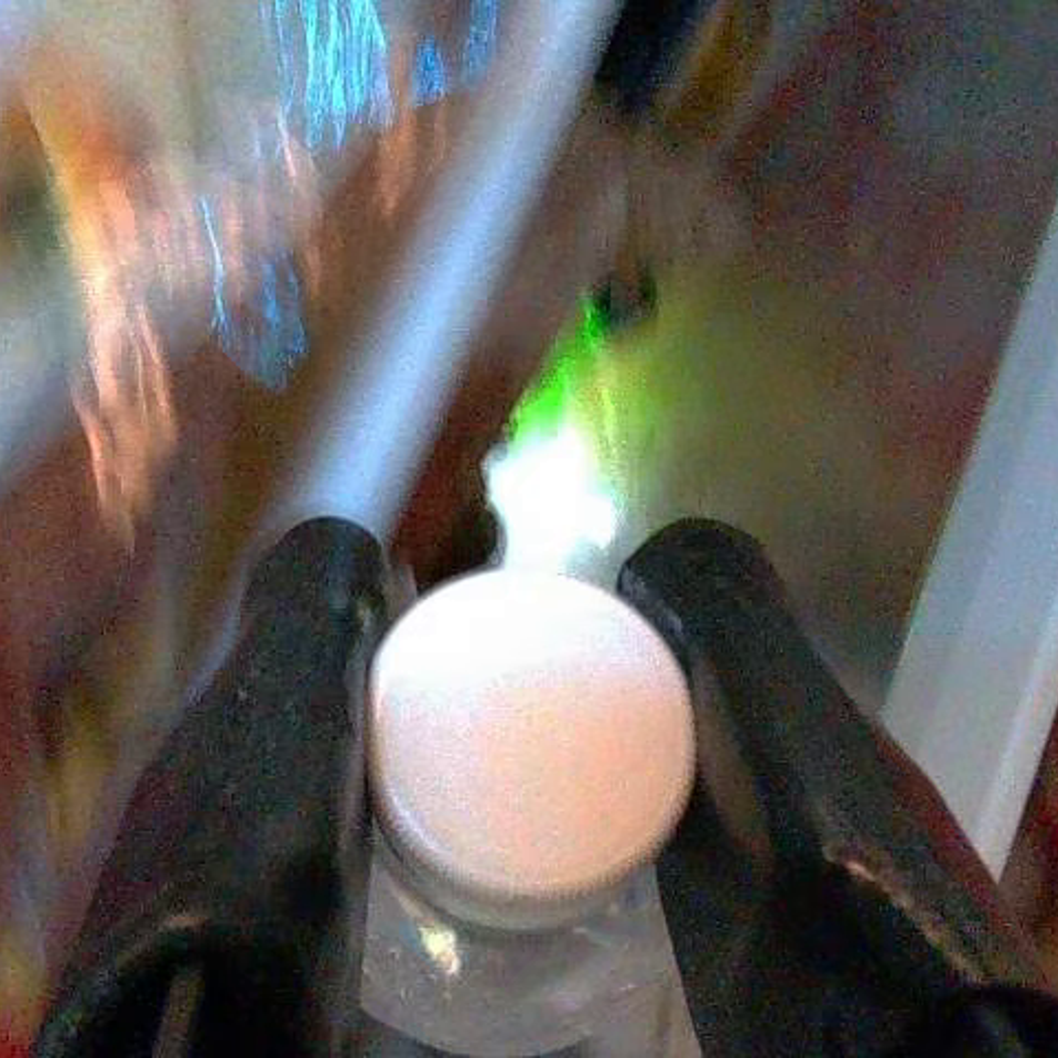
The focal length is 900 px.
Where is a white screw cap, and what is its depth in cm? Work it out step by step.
Pixel: (530, 739)
Edges: (531, 574), (531, 926)
Span in pixels = 926 − 574 = 352 px
True span ≈ 3.0 cm
Depth = focal length × true span ÷ span in pixels = 900 × 3.0 ÷ 352 = 7.7 cm
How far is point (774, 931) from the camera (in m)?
0.063
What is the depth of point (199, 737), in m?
0.066
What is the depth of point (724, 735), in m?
0.071
